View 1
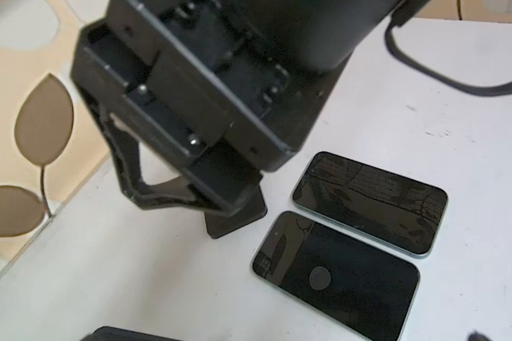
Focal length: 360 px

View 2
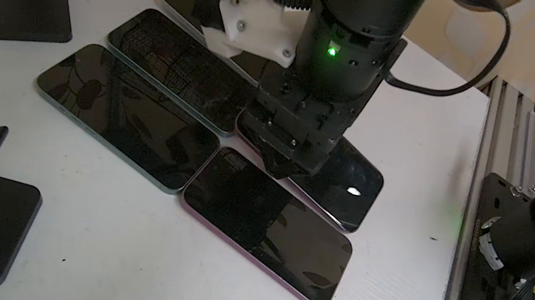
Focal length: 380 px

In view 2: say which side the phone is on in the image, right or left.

left

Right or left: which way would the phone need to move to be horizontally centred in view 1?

left

